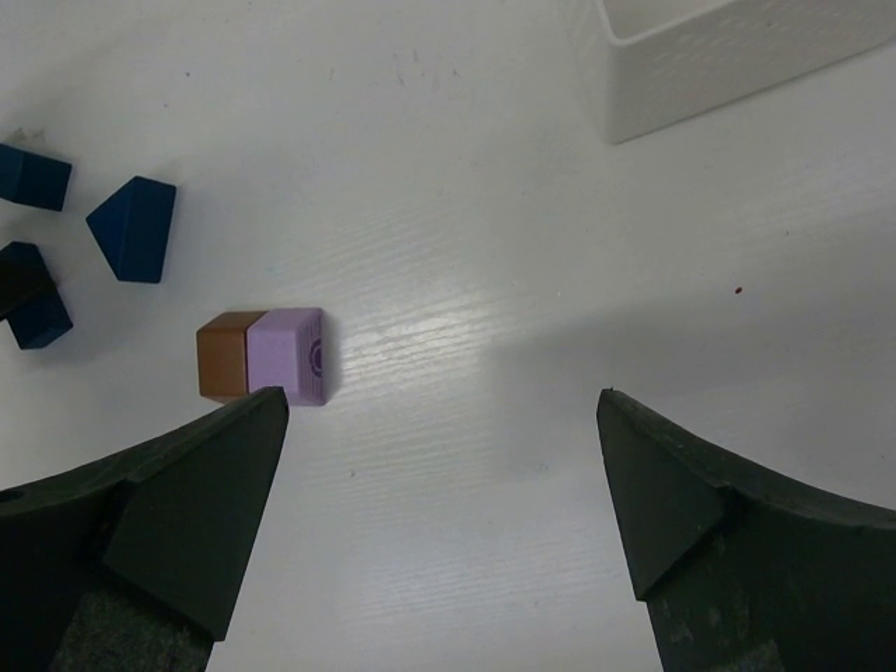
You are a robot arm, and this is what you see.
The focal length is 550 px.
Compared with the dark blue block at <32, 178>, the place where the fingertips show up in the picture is lower.
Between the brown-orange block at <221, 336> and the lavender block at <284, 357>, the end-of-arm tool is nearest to the lavender block.
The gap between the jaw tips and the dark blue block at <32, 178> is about 305 mm.
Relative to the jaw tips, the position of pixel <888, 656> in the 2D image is lower.
